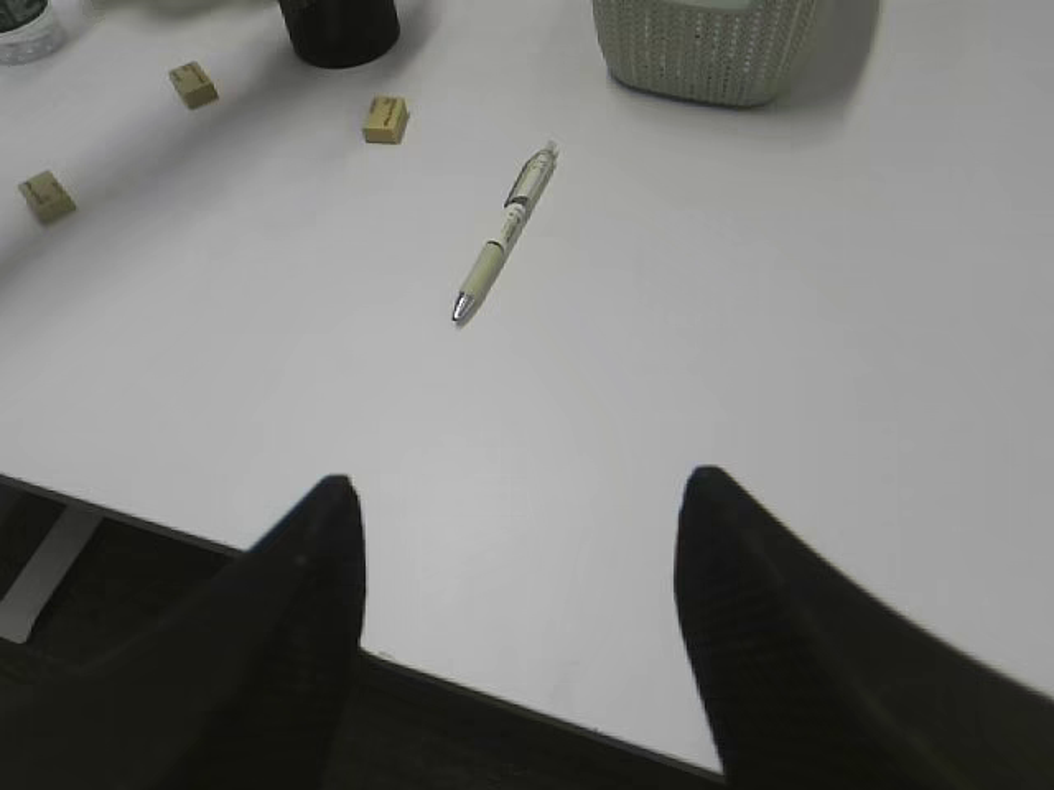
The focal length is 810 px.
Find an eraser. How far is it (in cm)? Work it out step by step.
Position in the image: (386, 124)
Opposite edges: (367, 117), (408, 123)
Size in the image = √((408 − 367)² + (123 − 117)²) = 41 px
Actual size ≈ 2.5 cm
Depth = focal length × actual size ÷ size in the image = 810 × 2.5 ÷ 41 = 49.4 cm
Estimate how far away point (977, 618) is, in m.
0.32
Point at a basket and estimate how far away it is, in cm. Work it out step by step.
Position in the image: (733, 53)
Opposite edges: (603, 53), (807, 53)
Size in the image = 807 − 603 = 204 px
Actual size ≈ 12.0 cm
Depth = focal length × actual size ÷ size in the image = 810 × 12.0 ÷ 204 = 47.6 cm
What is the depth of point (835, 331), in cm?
40.0
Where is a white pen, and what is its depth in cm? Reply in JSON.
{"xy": [536, 173], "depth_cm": 47.8}
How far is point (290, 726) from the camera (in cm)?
8.9
